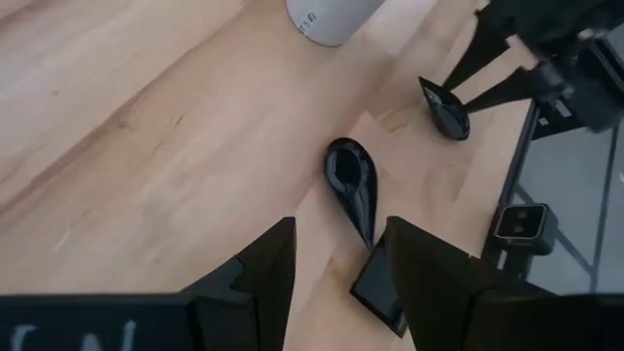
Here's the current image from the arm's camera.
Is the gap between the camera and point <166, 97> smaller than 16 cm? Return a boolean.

False

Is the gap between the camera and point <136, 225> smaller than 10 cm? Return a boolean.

False

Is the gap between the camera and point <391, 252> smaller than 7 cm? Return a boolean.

False

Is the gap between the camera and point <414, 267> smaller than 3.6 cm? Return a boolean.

False

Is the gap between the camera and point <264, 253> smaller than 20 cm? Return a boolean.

True

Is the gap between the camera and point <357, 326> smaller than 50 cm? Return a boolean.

True

